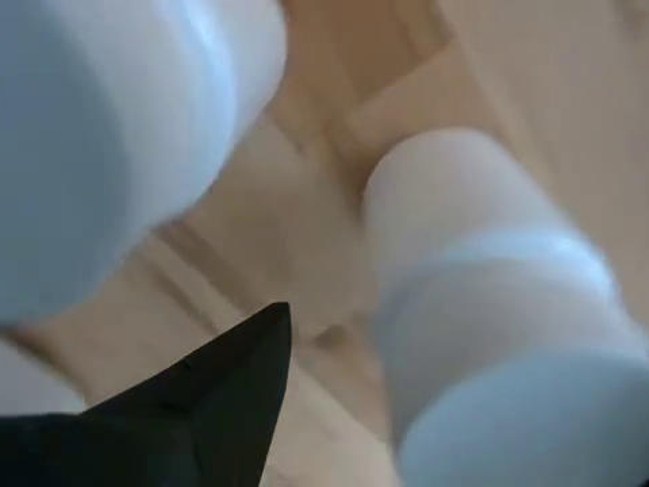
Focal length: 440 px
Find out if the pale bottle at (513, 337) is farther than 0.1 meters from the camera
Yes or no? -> No
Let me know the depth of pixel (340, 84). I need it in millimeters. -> Around 103 millimeters.
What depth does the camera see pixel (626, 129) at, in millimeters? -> About 106 millimeters.
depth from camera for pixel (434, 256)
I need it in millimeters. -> Approximately 67 millimeters.
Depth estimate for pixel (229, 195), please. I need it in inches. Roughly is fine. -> The depth is 5 inches.
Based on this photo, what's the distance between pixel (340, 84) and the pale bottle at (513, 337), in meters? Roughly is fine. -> ~0.07 meters
